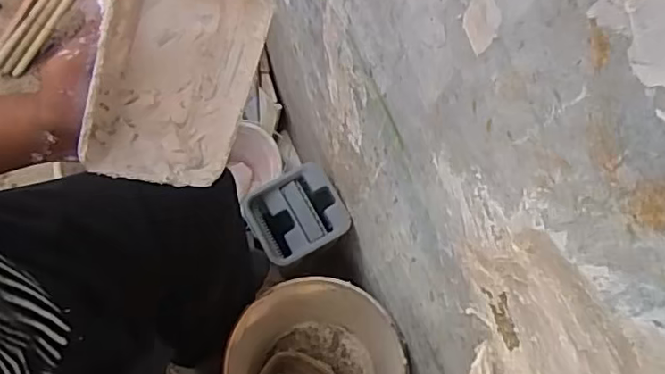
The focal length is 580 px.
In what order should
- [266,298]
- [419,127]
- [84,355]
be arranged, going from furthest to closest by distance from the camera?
[266,298]
[419,127]
[84,355]

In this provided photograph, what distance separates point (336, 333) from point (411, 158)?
0.81 metres

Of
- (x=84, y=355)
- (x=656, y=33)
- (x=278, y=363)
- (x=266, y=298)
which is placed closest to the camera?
(x=656, y=33)

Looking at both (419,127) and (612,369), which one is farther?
(419,127)

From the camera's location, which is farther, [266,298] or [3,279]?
[266,298]

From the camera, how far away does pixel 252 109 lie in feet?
5.03

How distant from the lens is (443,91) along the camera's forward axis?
21.92 inches

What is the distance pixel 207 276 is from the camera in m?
0.90

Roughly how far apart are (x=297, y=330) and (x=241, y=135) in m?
0.51

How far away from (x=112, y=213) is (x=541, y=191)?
0.49 m

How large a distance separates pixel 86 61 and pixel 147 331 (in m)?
0.36

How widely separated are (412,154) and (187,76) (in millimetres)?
330

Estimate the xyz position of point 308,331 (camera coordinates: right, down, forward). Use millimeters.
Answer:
(-60, 351, 1423)

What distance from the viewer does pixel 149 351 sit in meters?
0.63

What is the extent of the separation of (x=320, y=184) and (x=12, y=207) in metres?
0.63

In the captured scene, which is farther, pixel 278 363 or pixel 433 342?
pixel 278 363

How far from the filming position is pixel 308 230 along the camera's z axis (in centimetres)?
115.4

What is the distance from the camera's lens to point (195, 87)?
1.516ft

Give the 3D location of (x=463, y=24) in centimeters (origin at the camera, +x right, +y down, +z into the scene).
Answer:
(10.7, -13.3, 47.3)

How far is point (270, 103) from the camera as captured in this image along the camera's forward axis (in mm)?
1503

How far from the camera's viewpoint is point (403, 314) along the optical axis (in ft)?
3.26

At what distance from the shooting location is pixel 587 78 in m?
0.35

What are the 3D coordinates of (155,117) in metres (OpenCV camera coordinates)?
(-0.143, -0.056, 0.459)
